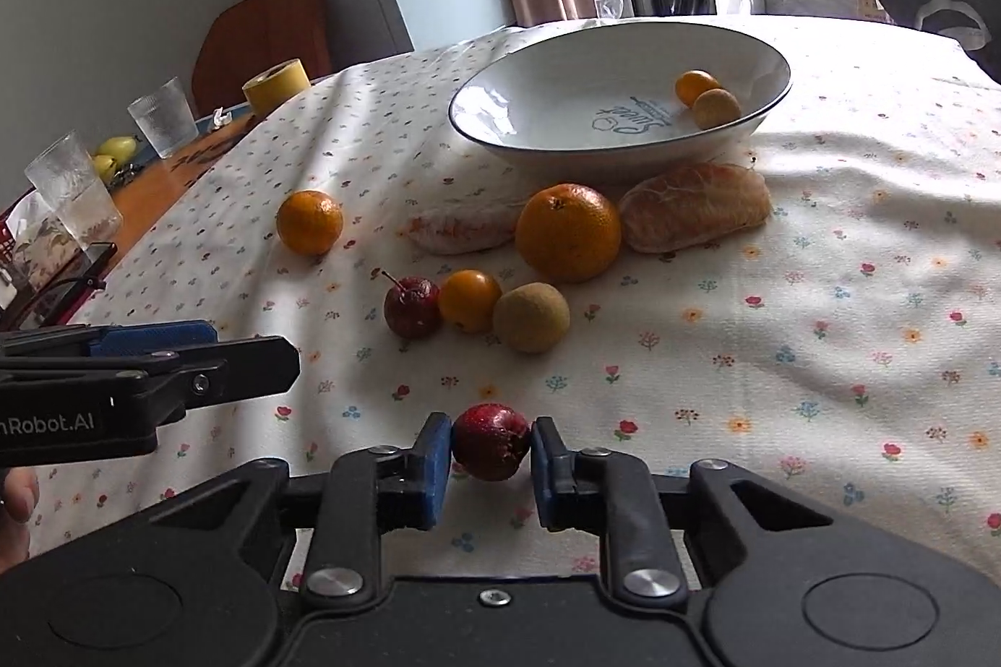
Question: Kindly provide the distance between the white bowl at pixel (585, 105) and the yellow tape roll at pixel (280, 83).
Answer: 40.7cm

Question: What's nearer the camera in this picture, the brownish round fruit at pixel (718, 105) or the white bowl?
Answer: the brownish round fruit

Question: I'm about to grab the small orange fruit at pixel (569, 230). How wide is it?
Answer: 4.2cm

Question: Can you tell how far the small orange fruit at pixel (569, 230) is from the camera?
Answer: 20.9cm

